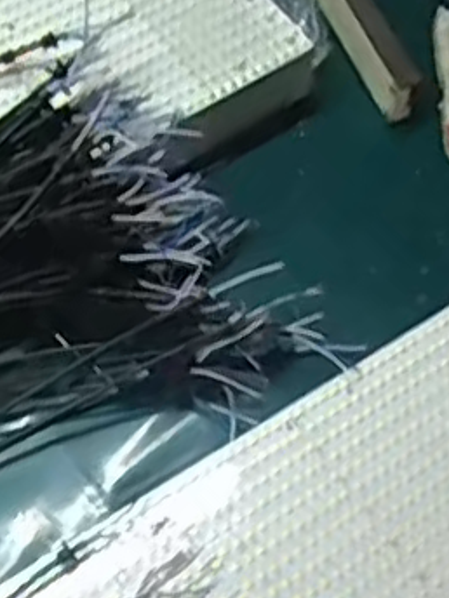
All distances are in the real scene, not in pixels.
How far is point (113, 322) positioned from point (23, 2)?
0.189m

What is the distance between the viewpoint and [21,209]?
444mm

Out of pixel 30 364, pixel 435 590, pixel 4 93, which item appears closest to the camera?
pixel 435 590

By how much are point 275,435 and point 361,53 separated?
24.0 centimetres

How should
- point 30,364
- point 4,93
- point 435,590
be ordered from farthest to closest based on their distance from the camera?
1. point 4,93
2. point 30,364
3. point 435,590

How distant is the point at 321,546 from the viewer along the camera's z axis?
1.353ft

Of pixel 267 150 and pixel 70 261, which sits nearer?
pixel 70 261

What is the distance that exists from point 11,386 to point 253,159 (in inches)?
7.36

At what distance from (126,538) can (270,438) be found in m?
0.080

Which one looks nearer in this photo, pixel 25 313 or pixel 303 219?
pixel 25 313

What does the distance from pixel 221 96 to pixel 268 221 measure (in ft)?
0.223

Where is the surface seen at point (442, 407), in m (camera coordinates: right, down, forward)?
(0.103, 0.051, 0.451)

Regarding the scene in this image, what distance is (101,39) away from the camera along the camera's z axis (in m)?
0.503

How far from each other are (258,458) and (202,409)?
38 millimetres

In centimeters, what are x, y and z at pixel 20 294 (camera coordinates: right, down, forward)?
(-9.3, -0.2, 44.1)

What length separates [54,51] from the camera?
1.616ft

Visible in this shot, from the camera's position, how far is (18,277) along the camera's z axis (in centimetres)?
44.3

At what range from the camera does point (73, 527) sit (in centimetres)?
41.7

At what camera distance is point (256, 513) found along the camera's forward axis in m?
0.419

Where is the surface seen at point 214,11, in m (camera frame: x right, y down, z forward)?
(-0.005, -0.152, 0.535)

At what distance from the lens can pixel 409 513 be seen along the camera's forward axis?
1.383 feet

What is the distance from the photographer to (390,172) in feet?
1.741

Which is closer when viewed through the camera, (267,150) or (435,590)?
(435,590)
